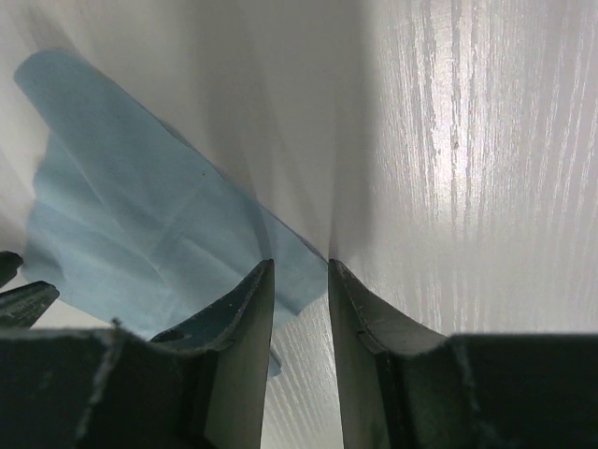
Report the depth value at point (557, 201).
Approximately 13 cm.

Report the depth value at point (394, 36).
Approximately 11 cm.

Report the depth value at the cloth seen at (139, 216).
Approximately 16 cm.

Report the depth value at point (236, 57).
Approximately 12 cm.

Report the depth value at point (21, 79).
Approximately 14 cm.

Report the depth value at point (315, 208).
Approximately 15 cm.

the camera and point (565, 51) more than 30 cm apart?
No.

